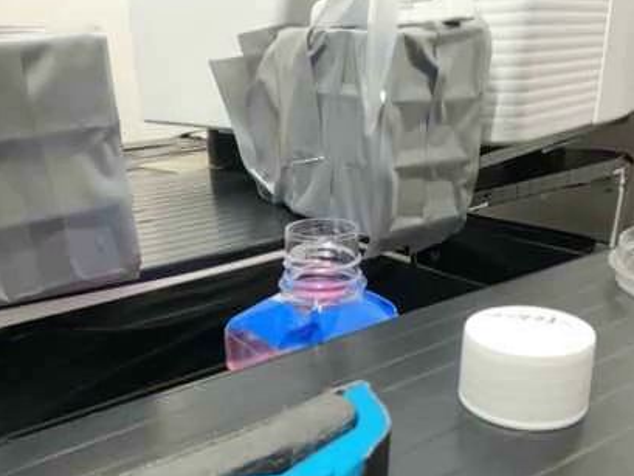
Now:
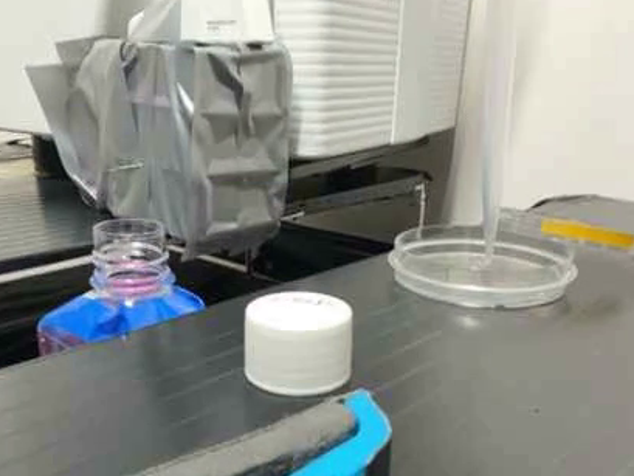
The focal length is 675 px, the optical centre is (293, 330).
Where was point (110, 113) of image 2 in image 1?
[293, 105]
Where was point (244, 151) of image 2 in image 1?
[434, 139]
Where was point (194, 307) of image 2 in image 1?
[387, 314]
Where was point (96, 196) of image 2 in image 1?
[274, 190]
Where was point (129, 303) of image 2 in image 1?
[319, 308]
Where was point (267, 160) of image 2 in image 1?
[457, 148]
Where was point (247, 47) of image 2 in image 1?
[444, 25]
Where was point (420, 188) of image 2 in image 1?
[620, 172]
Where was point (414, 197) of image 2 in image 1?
[612, 182]
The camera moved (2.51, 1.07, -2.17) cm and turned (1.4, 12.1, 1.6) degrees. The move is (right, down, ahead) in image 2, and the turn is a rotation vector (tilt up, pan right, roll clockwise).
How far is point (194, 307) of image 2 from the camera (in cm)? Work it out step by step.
In image 1: (387, 314)
Lens distortion: small
Without the rotation = (387, 314) rotated by (-1.4, -12.1, -1.6) degrees = (244, 330)
Disparity in x = 244 - 194 = 50 px
Pixels from centre = 244 - 293 = -49 px
Depth = (focal length · move right - pixels from centre · move ahead) / disparity = (675 · 2.51 - (-49) · (-2.17)) / 50 = (1694.25 - 106.33) / 50 = 1587.92 / 50 = 31.8 cm
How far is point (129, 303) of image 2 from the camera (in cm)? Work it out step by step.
In image 1: (319, 308)
Lens distortion: small
Without the rotation = (319, 308) rotated by (-1.4, -12.1, -1.6) degrees = (175, 326)
Disparity in x = 175 - 129 = 46 px
Pixels from centre = 175 - 293 = -118 px
Depth = (focal length · move right - pixels from centre · move ahead) / disparity = (675 · 2.51 - (-118) · (-2.17)) / 46 = (1694.25 - 256.06) / 46 = 1438.19 / 46 = 31.3 cm
